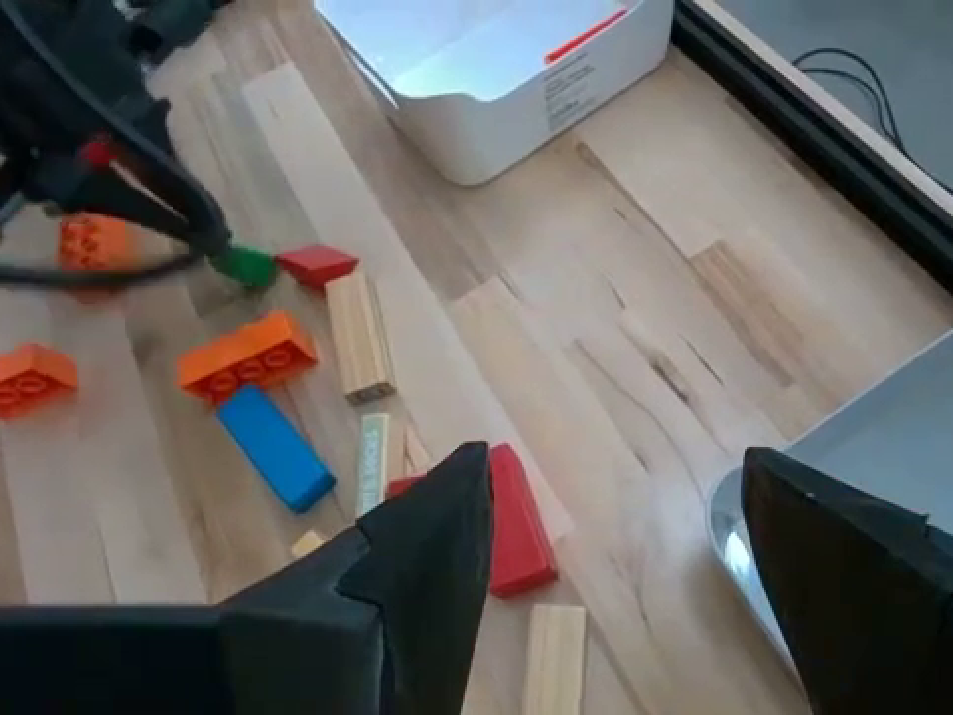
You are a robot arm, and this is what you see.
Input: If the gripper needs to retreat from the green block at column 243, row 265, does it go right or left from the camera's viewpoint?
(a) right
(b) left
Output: a
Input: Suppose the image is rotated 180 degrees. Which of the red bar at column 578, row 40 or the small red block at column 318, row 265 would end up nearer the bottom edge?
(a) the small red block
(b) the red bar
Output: b
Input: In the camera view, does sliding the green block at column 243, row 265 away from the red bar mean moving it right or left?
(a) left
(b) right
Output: a
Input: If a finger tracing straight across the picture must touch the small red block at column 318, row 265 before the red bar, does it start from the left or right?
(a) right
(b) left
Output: b
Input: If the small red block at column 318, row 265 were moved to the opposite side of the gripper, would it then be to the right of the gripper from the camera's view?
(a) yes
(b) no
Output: a
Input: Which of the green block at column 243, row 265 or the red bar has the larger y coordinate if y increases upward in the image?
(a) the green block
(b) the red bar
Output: b
